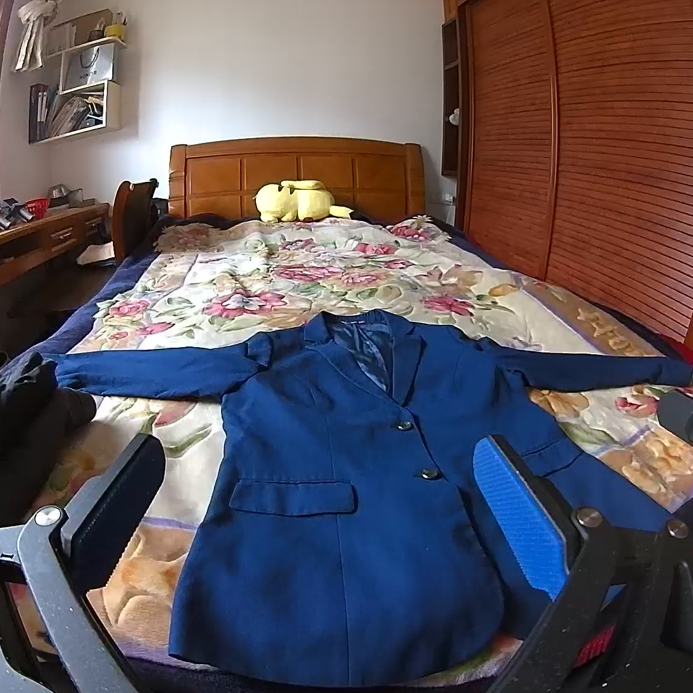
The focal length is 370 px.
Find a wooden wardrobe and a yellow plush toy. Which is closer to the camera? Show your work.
Wooden wardrobe: pixel (612, 223), depth ≈ 79.6 cm
Yellow plush toy: pixel (305, 201), depth ≈ 169.6 cm
Compare the depths: 79.6 < 169.6
Closer to the camera: wooden wardrobe
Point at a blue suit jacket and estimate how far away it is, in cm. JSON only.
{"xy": [332, 564], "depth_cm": 27.7}
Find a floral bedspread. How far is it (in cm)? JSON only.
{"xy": [212, 287], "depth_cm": 103.8}
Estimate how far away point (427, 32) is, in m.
1.645
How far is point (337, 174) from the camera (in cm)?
191.1
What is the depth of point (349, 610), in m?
0.228
